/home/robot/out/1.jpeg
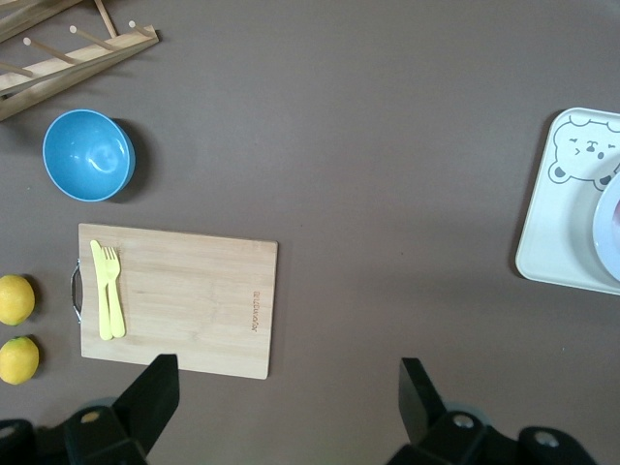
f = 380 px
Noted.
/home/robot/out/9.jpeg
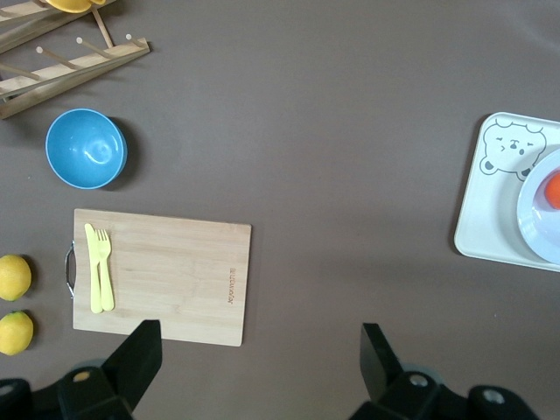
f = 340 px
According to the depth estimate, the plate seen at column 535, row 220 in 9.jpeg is 25 inches from the camera.
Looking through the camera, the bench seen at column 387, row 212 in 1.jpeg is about 23 inches away.
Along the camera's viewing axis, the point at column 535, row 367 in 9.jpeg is 26 inches out.
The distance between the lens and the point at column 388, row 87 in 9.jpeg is 24 inches.
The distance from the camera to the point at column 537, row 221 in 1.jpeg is 23 inches.
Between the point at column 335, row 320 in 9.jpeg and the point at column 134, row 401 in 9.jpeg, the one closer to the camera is the point at column 134, row 401 in 9.jpeg.
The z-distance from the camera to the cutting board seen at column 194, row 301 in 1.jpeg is 24 inches.
